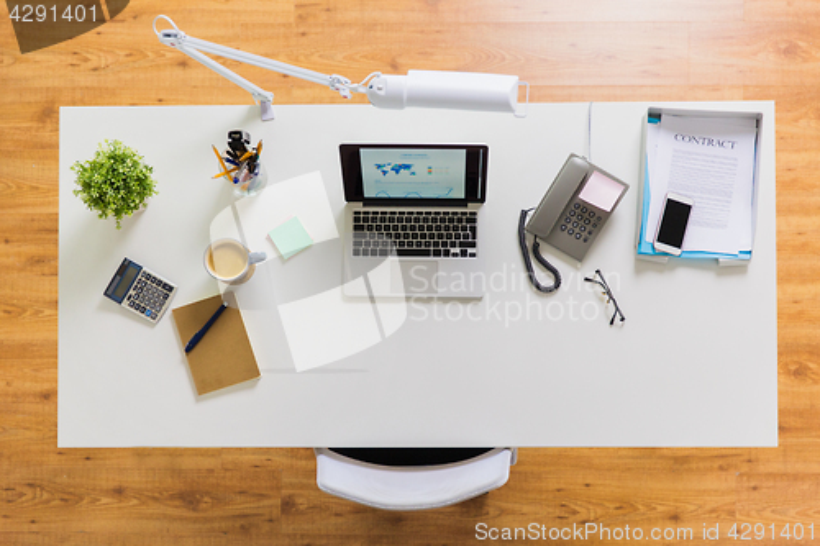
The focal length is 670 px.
From the camera, how far is the laptop, in meters? -> 1.50 m.
Tell me the distance from the camera to the laptop keyboard. [meters] -> 1.50 m.
The brown leather notebook at 215,346: more than 3.2 m from the lens or not? Return a boolean. -> False
Depth to the contract document at 706,179, please. [meters] -> 1.47 m.
What's the distance from my viewpoint to the spot at pixel 325,394, in meters? -> 1.48 m.
Let me know the depth of the desk telephone. [meters] -> 1.48 m.
camera to the spot at pixel 743,143 distance pls
[meters] -> 1.48 m.
Say the depth of the spot at pixel 553,176. [meters] -> 1.51 m.
